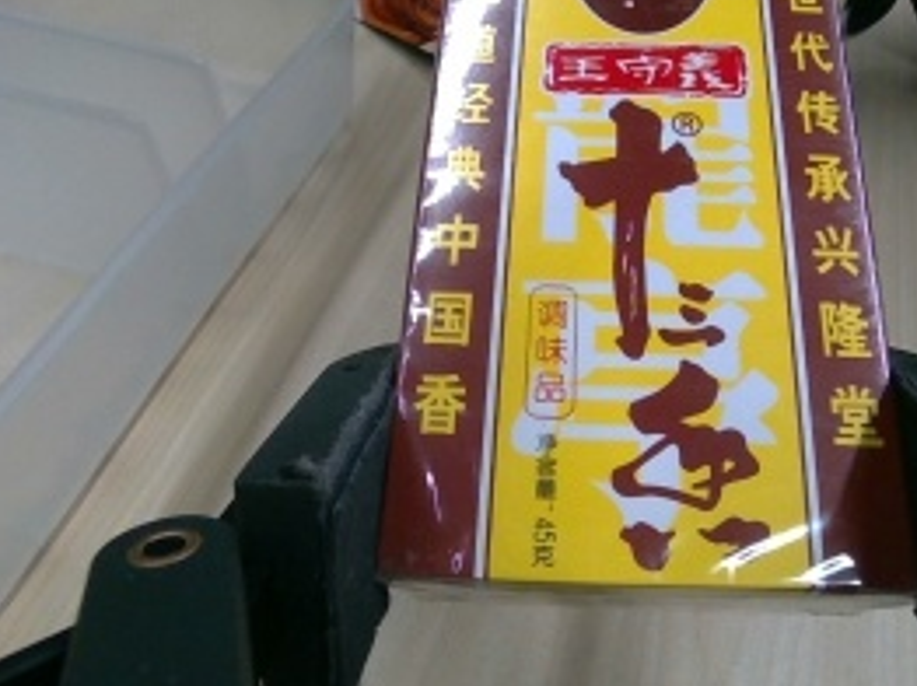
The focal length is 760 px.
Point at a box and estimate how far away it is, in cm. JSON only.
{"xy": [645, 442], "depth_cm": 7.7}
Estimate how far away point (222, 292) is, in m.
0.22
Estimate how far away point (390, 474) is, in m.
0.08
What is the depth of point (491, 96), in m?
0.09
